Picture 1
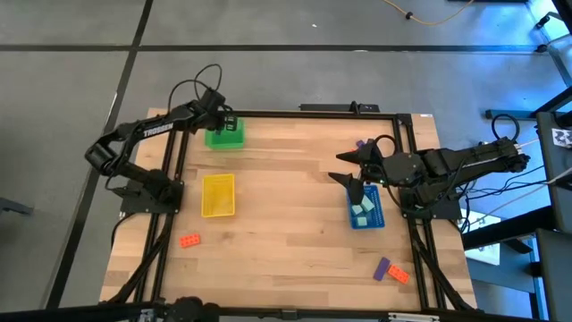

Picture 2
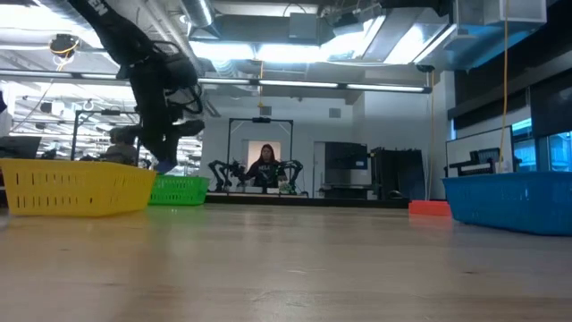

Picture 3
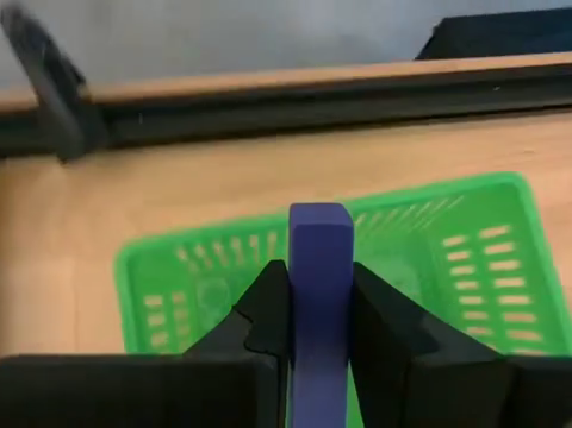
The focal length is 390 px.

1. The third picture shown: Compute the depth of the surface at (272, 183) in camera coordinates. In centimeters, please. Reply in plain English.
The estimated depth of the surface at (272, 183) from the camera is 19.0 cm.
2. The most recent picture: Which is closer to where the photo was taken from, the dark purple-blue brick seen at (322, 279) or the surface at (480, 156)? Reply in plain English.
Of the dark purple-blue brick seen at (322, 279) and the surface at (480, 156), the lower depth value goes to the dark purple-blue brick seen at (322, 279).
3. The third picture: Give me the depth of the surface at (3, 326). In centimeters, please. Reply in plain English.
The surface at (3, 326) is at a depth of 16.6 cm.
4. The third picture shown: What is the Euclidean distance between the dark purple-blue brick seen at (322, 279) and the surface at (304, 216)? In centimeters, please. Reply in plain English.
Straight-line distance, the dark purple-blue brick seen at (322, 279) to the surface at (304, 216): 1.4 cm.
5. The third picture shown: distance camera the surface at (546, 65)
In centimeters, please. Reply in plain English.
Measured from the camera, the surface at (546, 65) is 19.6 cm away.
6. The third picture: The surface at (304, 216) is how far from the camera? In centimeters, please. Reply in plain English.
The picture puts the surface at (304, 216) at a depth of 8.6 cm.
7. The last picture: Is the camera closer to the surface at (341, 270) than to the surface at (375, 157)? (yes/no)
Yes.
